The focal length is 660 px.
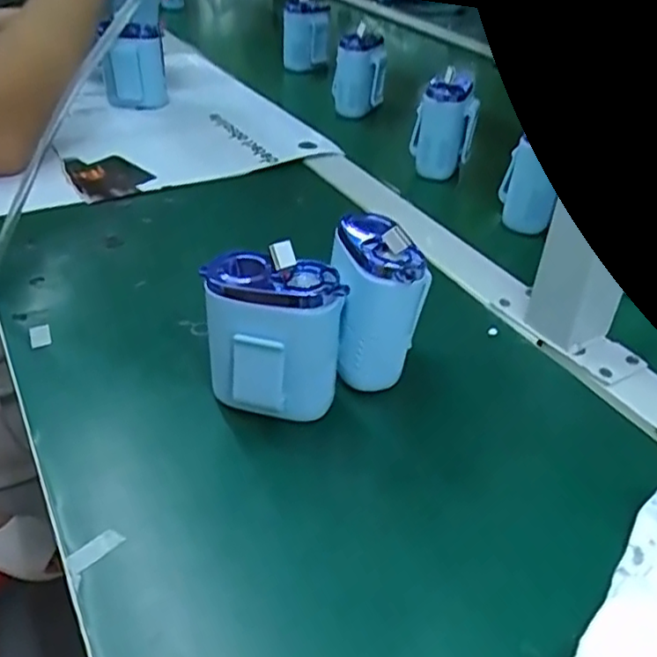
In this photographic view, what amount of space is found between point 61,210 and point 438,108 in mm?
339

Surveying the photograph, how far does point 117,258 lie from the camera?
501mm

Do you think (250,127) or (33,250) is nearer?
(33,250)

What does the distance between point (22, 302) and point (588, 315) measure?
0.36 m

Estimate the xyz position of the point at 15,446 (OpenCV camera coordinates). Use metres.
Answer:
(-0.378, 0.143, 0.794)

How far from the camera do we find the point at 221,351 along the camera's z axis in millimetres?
337

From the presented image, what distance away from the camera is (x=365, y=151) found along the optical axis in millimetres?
821

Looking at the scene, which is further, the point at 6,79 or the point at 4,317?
the point at 6,79

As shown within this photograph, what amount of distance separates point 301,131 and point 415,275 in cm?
50.6

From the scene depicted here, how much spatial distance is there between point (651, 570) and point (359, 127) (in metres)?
0.62

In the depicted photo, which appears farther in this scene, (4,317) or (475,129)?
(475,129)

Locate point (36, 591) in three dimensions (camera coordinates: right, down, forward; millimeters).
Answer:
(-418, 376, 941)

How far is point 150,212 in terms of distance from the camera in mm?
545

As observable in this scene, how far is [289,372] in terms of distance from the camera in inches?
12.99

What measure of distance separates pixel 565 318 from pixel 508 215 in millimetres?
171

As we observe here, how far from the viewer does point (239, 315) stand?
317 mm

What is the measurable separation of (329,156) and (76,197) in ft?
0.77

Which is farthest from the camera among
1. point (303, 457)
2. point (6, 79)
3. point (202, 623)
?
point (6, 79)

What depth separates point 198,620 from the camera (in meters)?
0.27

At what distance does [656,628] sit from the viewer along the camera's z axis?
0.852ft

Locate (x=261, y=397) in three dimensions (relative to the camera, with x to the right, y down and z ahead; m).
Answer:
(-0.035, 0.035, 0.338)

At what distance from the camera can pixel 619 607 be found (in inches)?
10.59

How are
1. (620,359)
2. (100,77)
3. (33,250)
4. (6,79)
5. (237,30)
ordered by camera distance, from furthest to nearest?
1. (237,30)
2. (100,77)
3. (6,79)
4. (33,250)
5. (620,359)
